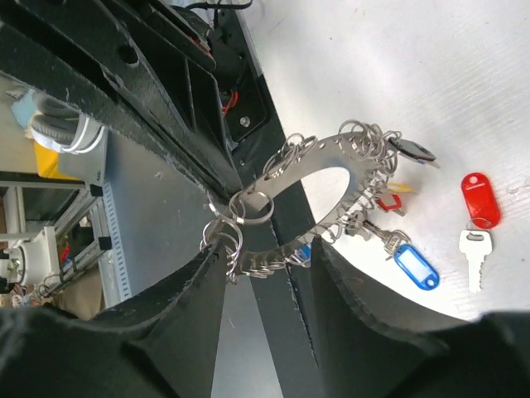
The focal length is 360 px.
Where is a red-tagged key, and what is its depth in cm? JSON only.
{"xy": [481, 203], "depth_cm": 30.0}
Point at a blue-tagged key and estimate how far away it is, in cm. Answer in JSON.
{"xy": [418, 269], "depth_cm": 33.6}
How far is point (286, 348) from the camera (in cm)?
44.5
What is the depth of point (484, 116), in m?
0.302
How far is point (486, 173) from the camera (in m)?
0.301
